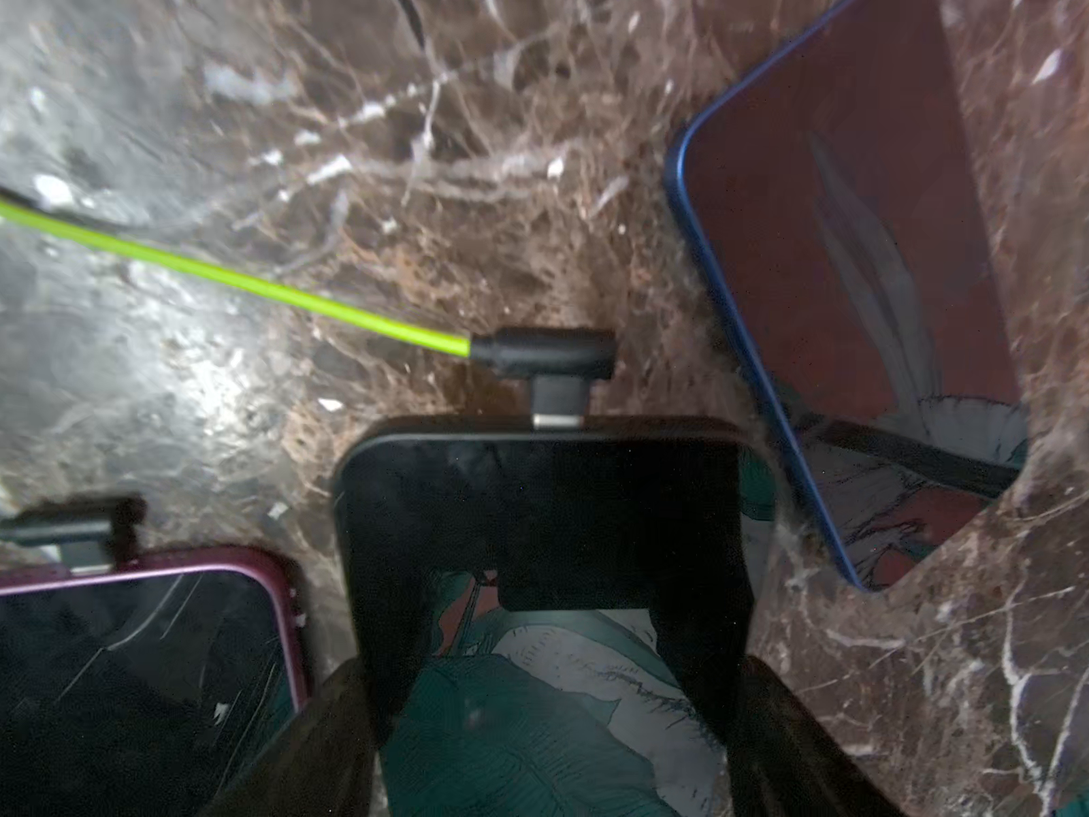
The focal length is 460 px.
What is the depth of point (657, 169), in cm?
10.4
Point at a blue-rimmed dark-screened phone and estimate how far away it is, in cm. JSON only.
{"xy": [846, 283], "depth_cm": 11.6}
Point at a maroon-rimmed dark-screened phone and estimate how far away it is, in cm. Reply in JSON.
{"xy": [96, 673], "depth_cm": 10.0}
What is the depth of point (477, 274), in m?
0.101
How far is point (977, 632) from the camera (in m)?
0.190
